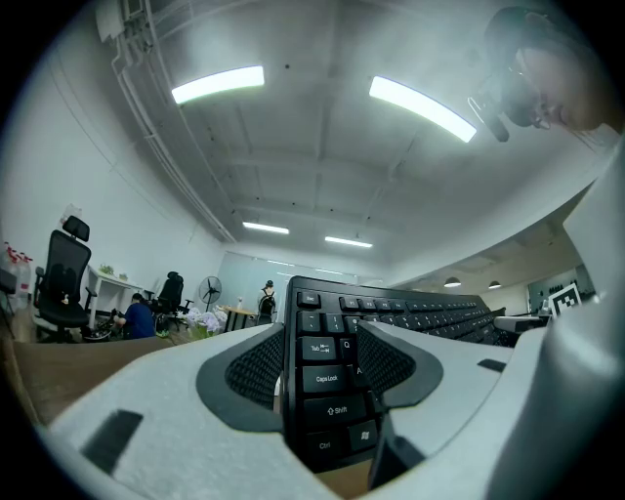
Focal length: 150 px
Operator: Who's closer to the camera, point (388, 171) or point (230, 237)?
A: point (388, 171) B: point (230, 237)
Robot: A: point (388, 171)
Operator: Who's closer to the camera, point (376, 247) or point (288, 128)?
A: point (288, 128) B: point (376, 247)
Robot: A: point (288, 128)
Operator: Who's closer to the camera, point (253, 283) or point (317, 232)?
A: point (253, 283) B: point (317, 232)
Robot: A: point (253, 283)
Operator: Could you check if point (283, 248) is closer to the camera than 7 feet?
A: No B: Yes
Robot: A: No
